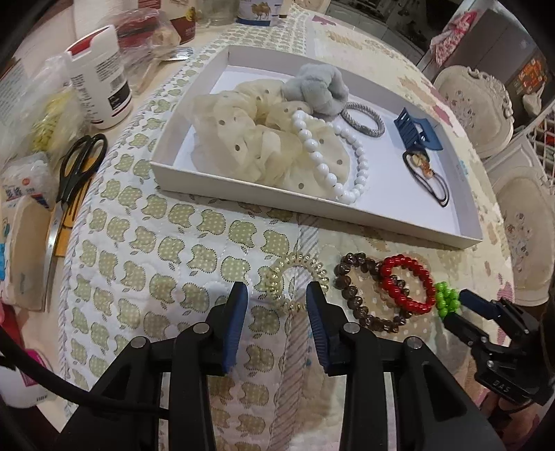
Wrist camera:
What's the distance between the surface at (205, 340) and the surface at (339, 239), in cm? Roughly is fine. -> 12 cm.
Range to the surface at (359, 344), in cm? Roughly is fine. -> 7 cm.
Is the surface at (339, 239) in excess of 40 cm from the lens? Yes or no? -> No.
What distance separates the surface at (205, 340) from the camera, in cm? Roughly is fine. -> 7 cm.
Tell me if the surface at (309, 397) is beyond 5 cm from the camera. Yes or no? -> Yes.
